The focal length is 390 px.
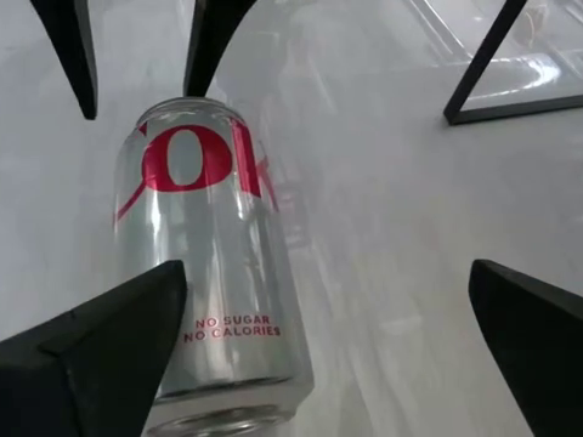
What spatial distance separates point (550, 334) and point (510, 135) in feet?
0.721

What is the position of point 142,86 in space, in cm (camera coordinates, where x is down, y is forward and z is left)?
(-8.6, 25.4, 9.7)

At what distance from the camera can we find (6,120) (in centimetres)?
22.7

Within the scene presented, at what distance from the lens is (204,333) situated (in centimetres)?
10.0

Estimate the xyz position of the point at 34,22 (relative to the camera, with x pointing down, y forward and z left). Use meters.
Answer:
(-0.142, 0.282, 0.186)

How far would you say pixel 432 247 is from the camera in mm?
206

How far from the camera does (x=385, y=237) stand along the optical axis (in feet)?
0.677

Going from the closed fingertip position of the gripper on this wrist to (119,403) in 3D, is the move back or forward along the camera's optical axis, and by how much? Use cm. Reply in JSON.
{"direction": "back", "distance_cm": 3.6}

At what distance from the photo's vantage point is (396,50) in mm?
303

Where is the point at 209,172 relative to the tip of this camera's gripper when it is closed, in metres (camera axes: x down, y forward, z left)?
(-0.033, 0.014, 0.036)

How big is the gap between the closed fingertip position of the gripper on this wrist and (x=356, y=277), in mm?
86

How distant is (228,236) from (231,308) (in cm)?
2.1

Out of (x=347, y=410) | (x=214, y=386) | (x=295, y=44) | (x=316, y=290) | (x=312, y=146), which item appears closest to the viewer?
(x=214, y=386)

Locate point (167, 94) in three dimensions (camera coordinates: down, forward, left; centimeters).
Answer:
(-8.0, 25.1, 8.0)

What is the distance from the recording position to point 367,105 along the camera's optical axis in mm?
263

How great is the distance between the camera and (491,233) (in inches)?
8.41

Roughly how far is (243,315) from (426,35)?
302mm

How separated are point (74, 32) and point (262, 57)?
168mm

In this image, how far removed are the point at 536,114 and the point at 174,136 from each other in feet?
0.855

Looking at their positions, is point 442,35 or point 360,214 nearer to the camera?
point 360,214

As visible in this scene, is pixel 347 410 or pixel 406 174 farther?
pixel 406 174

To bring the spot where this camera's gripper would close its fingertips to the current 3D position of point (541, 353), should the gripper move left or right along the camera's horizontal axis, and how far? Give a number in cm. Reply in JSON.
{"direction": "right", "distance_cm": 4.1}

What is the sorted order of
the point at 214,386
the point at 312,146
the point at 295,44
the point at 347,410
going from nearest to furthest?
the point at 214,386 → the point at 347,410 → the point at 312,146 → the point at 295,44

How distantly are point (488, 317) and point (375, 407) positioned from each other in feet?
0.272

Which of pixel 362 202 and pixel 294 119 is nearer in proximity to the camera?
pixel 362 202

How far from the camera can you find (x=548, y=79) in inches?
11.79

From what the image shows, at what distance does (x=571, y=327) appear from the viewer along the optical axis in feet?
0.238
